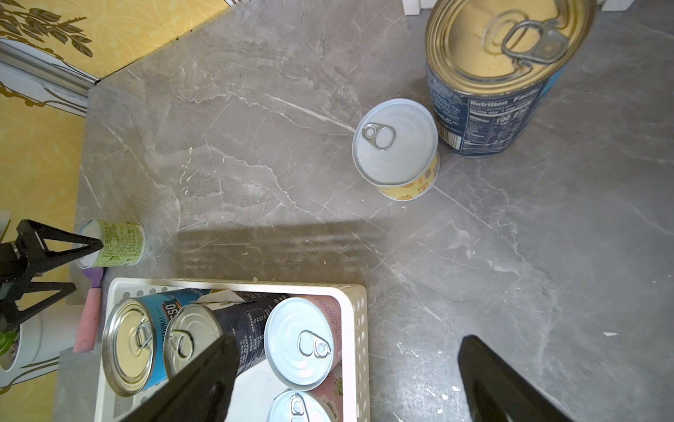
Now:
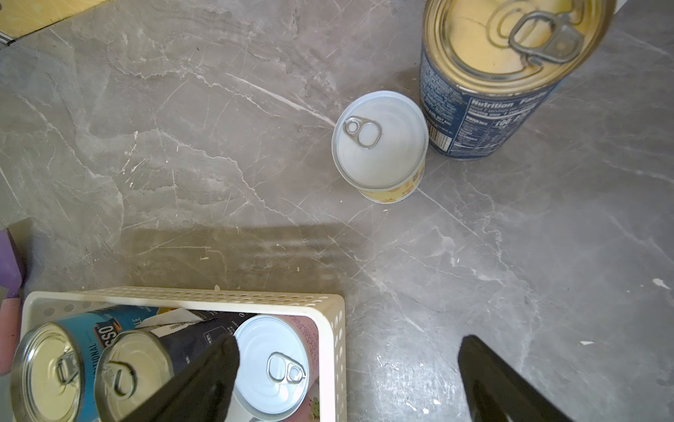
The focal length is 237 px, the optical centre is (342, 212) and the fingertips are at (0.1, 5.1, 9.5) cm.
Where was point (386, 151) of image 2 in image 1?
[400, 152]
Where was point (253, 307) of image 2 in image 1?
[288, 289]
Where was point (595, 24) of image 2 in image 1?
[579, 26]
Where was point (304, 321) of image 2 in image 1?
[329, 304]
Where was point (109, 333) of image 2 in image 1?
[172, 309]
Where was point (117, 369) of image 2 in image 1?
[180, 336]
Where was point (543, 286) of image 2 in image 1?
[561, 276]
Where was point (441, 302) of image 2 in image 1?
[458, 292]
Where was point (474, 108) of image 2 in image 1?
[473, 108]
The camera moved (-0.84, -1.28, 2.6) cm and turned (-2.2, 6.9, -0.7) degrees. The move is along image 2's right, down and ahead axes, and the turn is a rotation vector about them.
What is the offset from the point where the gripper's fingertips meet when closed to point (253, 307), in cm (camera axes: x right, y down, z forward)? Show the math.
Same point in image 1: (288, 289)
Lens distortion: small
Corrected for the turn = (288, 289) rotated by (2.2, -6.9, 0.7) degrees = (257, 281)
Shift in y = 281 - 307 = -26 px
Pixels from centre = 281 - 212 = 69 px
Depth = (focal length * move down - pixels from centre * move ahead) / shift = (237 * (-1.28) - 69 * 2.6) / (-26) = (-303.36 - 179.4) / (-26) = -482.76 / (-26) = 18.6 cm
Right of the camera ~ -6.9 cm
Down from the camera ~ 7.0 cm
Offset = (right, down, depth) - fingertips = (-6.9, 7.0, 18.6) - (0.1, 5.1, 9.5) = (-7.0, 1.9, 9.1) cm
Between the fingers? no
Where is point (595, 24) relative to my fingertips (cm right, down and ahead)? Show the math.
Same point in image 1: (579, 26)
Lens distortion: small
Corrected for the turn = (579, 26) rotated by (2.2, -6.9, 0.7) degrees = (536, 34)
Shift in x = 536 - 595 = -59 px
Pixels from centre = 536 - 342 = 194 px
Depth = (focal length * move right - pixels from centre * move ahead) / shift = (237 * (-0.84) - 194 * 2.6) / (-59) = (-199.08 - 504.4) / (-59) = -703.48 / (-59) = 11.9 cm
Right of the camera ~ 12.7 cm
Down from the camera ~ -8.9 cm
Offset = (right, down, depth) - fingertips = (12.7, -8.9, 11.9) - (0.1, 5.1, 9.5) = (12.6, -14.0, 2.4) cm
Between the fingers? no
